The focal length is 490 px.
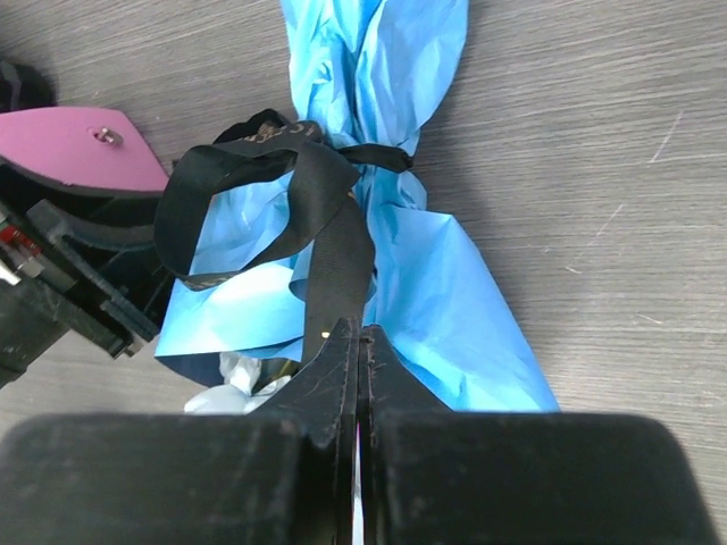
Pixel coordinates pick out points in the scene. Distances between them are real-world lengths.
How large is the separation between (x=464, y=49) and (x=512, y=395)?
0.20 m

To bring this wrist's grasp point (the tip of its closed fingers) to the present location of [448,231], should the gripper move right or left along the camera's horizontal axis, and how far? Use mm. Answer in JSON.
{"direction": "right", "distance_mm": 41}

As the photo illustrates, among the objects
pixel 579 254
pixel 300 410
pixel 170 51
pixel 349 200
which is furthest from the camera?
pixel 170 51

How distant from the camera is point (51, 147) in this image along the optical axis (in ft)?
1.07

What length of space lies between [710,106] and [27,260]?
323 millimetres

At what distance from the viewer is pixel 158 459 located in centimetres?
3.3

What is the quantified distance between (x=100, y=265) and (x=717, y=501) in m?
0.35

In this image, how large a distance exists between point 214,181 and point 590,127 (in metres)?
0.20

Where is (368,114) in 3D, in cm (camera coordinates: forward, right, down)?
(22.5, 0.2, -7.3)

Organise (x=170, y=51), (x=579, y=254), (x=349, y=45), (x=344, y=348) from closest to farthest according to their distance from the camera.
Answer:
(x=344, y=348) → (x=349, y=45) → (x=579, y=254) → (x=170, y=51)

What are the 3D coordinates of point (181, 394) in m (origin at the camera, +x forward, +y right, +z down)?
(0.421, -0.156, 0.104)

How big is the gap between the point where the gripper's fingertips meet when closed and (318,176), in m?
0.07

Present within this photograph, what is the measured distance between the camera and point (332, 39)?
0.22 meters

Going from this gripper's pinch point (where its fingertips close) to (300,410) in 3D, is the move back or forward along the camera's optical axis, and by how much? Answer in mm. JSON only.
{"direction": "back", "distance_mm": 70}

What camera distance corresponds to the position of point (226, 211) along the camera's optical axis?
24.7 cm

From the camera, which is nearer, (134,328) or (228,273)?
(228,273)

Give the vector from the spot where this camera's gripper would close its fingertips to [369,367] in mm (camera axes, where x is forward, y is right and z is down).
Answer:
(-47, 2, 2)

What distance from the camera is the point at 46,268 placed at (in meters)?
0.22

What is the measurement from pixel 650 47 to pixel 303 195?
0.19 meters

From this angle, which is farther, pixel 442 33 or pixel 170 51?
pixel 170 51

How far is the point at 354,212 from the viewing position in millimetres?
193

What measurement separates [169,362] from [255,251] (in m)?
0.10

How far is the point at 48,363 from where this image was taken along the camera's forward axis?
0.49 m

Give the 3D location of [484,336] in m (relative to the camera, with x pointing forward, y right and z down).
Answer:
(0.206, 0.051, 0.027)

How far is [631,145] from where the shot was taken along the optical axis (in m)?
0.26

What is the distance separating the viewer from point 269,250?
0.734ft

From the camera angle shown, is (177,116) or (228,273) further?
(177,116)
